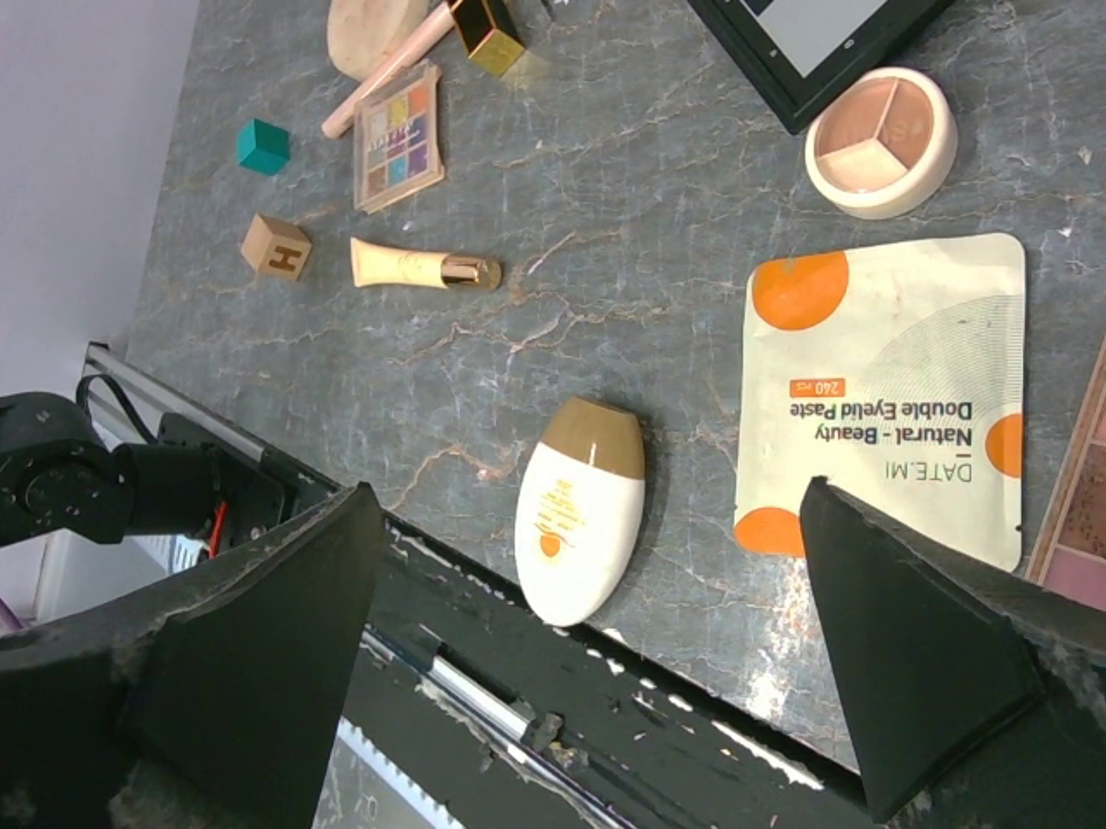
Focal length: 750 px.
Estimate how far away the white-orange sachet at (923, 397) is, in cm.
26.0
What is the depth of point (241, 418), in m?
0.54
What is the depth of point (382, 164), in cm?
45.1
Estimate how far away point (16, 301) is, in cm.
67.9
